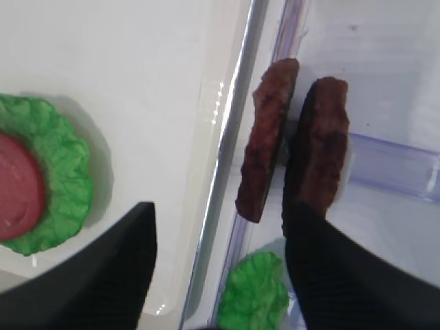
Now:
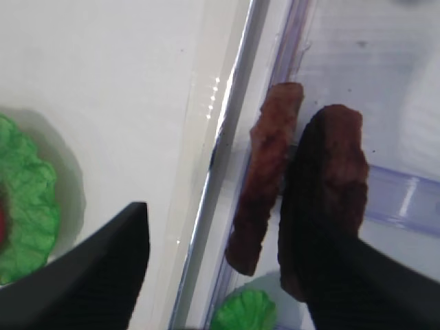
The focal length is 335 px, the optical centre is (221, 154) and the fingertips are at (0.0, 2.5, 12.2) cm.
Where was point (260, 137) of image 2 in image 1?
[260, 97]
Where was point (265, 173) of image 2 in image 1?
[265, 126]
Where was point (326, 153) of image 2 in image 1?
[315, 113]
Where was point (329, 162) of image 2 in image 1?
[316, 119]
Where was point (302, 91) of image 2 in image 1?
[297, 65]
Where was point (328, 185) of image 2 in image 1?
[314, 137]
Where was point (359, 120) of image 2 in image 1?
[344, 87]
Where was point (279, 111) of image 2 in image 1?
[276, 77]
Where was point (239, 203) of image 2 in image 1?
[245, 154]
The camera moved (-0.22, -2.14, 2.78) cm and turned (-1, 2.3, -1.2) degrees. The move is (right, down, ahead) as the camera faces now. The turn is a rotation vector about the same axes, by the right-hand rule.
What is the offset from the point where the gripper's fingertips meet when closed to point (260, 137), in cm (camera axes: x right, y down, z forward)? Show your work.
In image 1: (260, 97)
Lens distortion: small
Corrected for the turn = (260, 97) rotated by (1, -2.3, 1.2) degrees = (248, 92)
Disparity in y = 92 - 137 = -45 px
Pixels from centre = 92 - 154 = -62 px
Depth = (focal length * move down - pixels from centre * move ahead) / disparity = (335 * (-2.14) - (-62) * 2.78) / (-45) = (-716.9 - (-172.36)) / (-45) = -544.54 / (-45) = 12.1 cm
Right of the camera = (x - centre x) * depth / focal length = (260 - 221) * 12.1 / 335 = 1.4 cm
Down from the camera = (y - centre y) * depth / focal length = (137 - 154) * 12.1 / 335 = -0.6 cm
Offset = (right, down, depth) - fingertips = (1.4, -0.6, 12.1) - (0.0, 2.5, 12.2) = (1.4, -3.1, -0.1) cm
Is that point where the fingertips would close? no
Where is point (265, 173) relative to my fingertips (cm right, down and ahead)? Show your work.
In image 1: (265, 126)
Lens distortion: small
Corrected for the turn = (265, 126) rotated by (1, -2.3, 1.2) degrees = (252, 121)
Disparity in y = 121 - 173 = -52 px
Pixels from centre = 121 - 154 = -33 px
Depth = (focal length * move down - pixels from centre * move ahead) / disparity = (335 * (-2.14) - (-33) * 2.78) / (-52) = (-716.9 - (-91.74)) / (-52) = -625.16 / (-52) = 12.0 cm
Right of the camera = (x - centre x) * depth / focal length = (265 - 221) * 12.0 / 335 = 1.6 cm
Down from the camera = (y - centre y) * depth / focal length = (173 - 154) * 12.0 / 335 = 0.7 cm
Offset = (right, down, depth) - fingertips = (1.6, 0.7, 12.0) - (0.0, 2.5, 12.2) = (1.6, -1.8, -0.2) cm
Is that point where the fingertips would close? no
